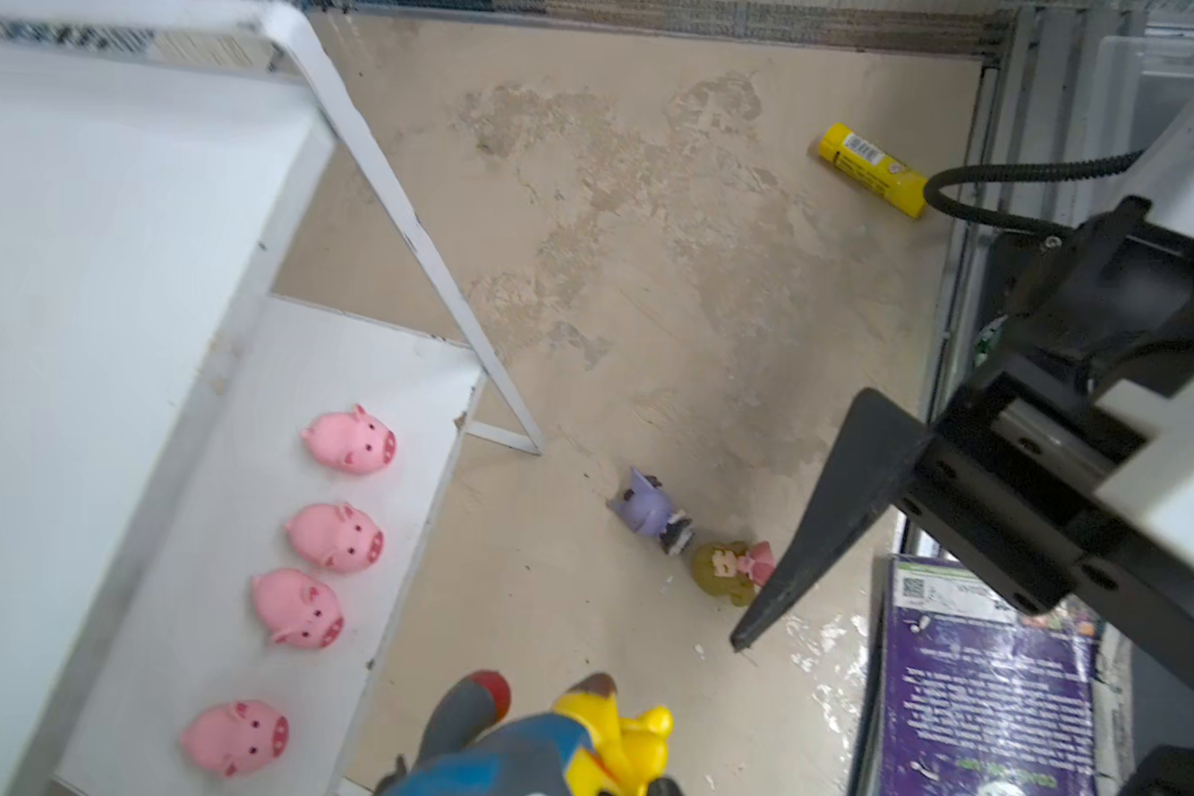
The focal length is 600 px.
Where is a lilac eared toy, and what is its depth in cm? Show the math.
Location: (643, 508)
Opposite edges: (628, 489), (686, 547)
Apparent span = sqrt((686 - 628)^2 + (547 - 489)^2) = 82 px
Actual span ≈ 5.6 cm
Depth = focal length * actual span / apparent span = 600 * 5.6 / 82 = 41.0 cm
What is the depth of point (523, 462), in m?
0.50
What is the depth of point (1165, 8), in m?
0.48
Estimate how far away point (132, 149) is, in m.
0.20
